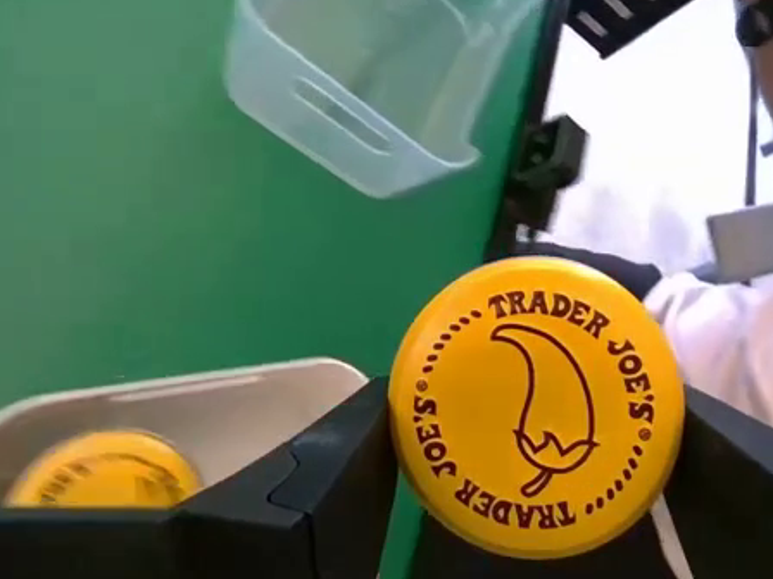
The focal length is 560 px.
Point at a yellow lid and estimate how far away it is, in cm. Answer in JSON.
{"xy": [537, 395], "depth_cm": 8.6}
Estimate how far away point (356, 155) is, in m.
0.309
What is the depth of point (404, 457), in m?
0.088
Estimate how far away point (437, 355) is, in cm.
8.8
